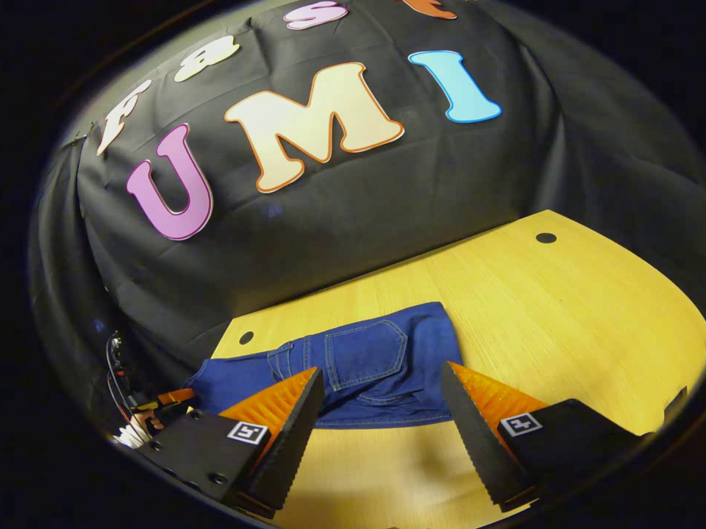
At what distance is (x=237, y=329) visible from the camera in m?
0.75

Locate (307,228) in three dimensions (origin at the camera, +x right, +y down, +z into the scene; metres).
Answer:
(-0.120, -0.104, 0.596)

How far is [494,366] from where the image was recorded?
0.28m

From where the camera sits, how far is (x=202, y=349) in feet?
2.54

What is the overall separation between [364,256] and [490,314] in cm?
37.5

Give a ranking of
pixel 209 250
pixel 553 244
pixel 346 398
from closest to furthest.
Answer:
pixel 346 398 < pixel 553 244 < pixel 209 250

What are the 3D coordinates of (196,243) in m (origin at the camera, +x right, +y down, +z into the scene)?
(-0.471, -0.073, 0.594)

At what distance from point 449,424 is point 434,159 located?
614mm

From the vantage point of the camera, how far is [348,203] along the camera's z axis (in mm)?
563

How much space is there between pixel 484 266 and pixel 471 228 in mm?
162

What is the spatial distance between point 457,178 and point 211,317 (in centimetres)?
93.3

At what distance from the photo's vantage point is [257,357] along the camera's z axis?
53.8cm

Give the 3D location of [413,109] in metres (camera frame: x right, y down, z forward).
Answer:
(0.133, -0.434, 0.445)

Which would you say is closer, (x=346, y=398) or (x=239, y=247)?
(x=346, y=398)

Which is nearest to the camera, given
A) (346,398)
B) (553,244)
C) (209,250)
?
(346,398)

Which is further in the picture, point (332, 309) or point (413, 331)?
point (332, 309)

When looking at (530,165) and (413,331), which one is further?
(530,165)

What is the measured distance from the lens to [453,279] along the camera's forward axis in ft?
1.67

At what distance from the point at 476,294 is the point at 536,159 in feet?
1.74

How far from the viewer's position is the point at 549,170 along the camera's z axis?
1.640 feet

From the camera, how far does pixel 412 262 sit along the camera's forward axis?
25.55 inches

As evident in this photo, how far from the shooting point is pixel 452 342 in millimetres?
313

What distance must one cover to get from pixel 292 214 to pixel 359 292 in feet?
0.98
